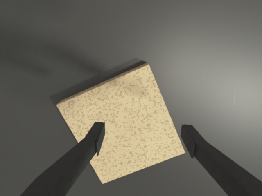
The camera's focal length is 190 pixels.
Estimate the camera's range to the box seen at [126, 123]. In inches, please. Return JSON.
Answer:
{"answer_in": 10.4}
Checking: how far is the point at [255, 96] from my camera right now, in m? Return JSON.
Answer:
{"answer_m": 0.277}
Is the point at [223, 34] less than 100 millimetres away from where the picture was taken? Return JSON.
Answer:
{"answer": false}
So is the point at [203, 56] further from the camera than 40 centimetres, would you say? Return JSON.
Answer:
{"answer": false}
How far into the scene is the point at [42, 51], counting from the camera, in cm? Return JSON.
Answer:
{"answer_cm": 25.6}
